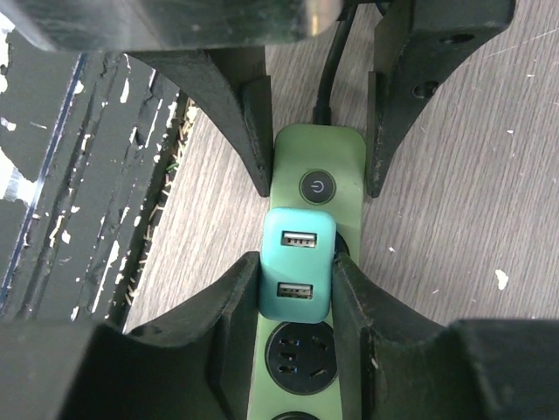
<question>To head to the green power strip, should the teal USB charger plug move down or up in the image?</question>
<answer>up</answer>
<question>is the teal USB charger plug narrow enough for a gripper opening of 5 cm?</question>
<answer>Yes.</answer>
